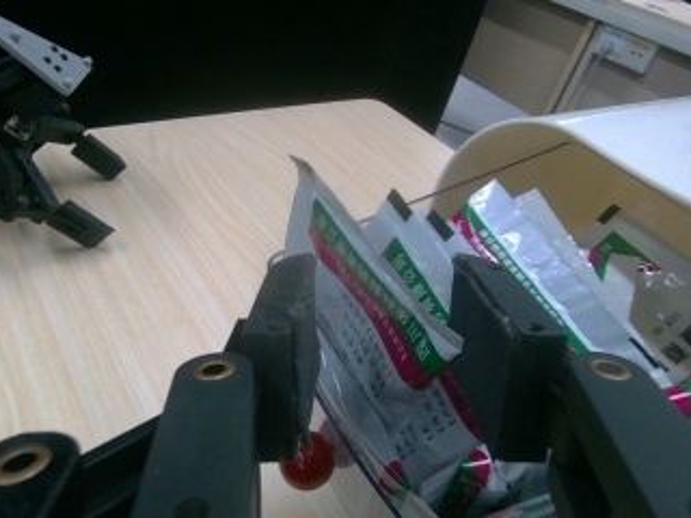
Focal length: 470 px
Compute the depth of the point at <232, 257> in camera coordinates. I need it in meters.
Estimated at 0.372 m.
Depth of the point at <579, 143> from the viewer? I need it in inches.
It's 5.5 in away.
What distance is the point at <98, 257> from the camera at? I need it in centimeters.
I'd estimate 34.4 cm.
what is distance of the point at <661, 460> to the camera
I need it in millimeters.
About 52 mm from the camera.
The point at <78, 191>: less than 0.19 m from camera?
No
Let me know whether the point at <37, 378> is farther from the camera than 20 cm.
Yes
